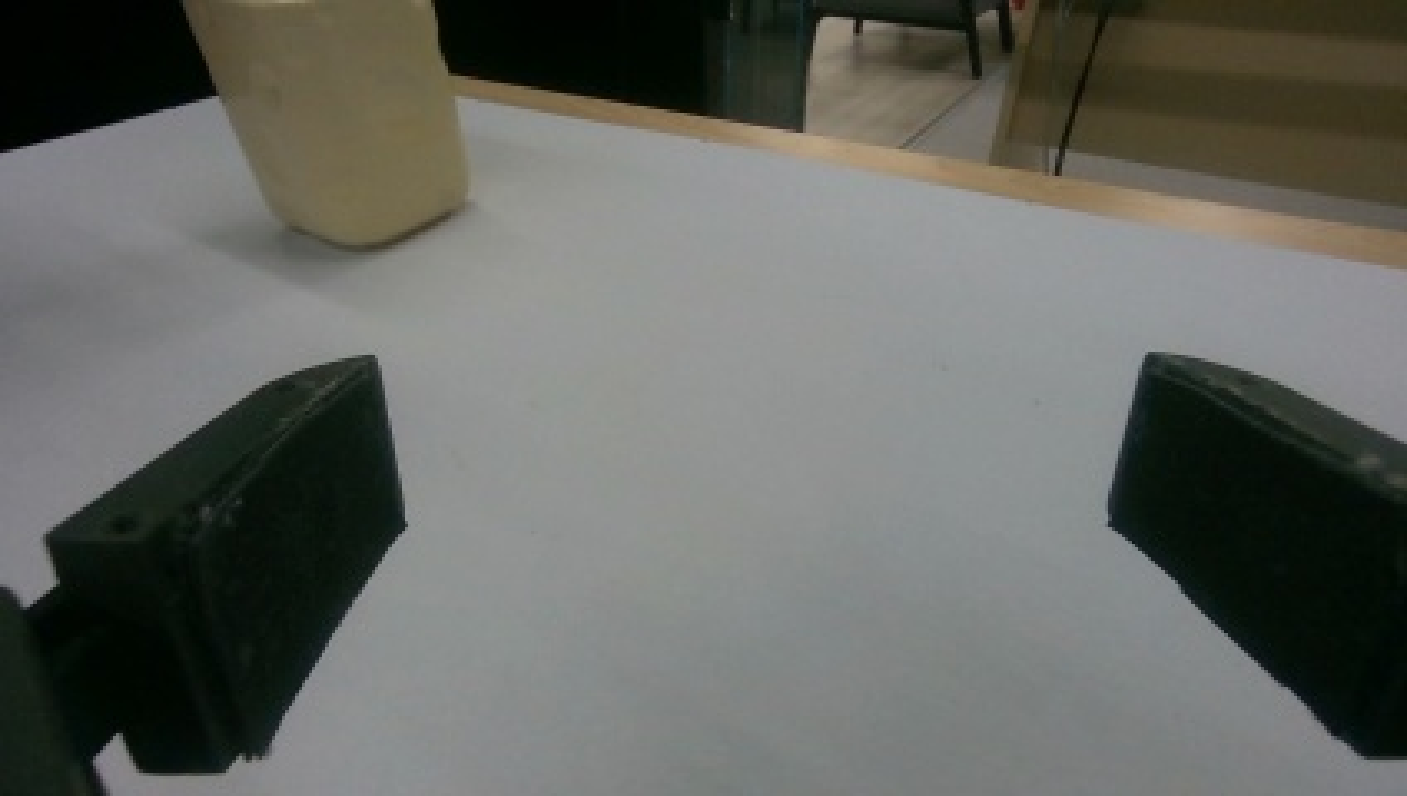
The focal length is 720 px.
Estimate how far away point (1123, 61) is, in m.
1.31
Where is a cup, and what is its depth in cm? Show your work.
Location: (333, 114)
Opposite edges: (237, 135), (449, 79)
Span in the image = √((449 − 237)² + (135 − 79)²) = 219 px
Real span ≈ 9.9 cm
Depth = focal length × real span ÷ span in the image = 720 × 9.9 ÷ 219 = 32.5 cm
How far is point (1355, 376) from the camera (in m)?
0.25
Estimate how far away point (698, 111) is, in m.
1.64
